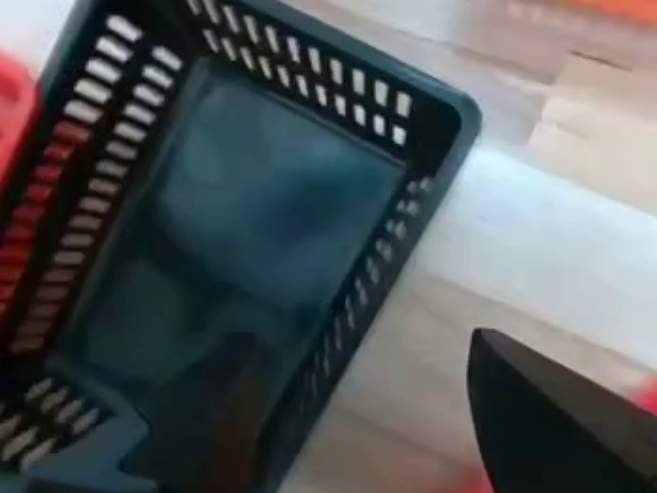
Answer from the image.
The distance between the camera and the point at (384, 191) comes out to eight inches.
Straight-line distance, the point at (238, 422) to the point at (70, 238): six inches.
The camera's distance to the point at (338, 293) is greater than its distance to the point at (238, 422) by five inches.
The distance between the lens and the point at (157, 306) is eight inches.
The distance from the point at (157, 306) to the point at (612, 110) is six inches.
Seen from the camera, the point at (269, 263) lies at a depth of eight inches.
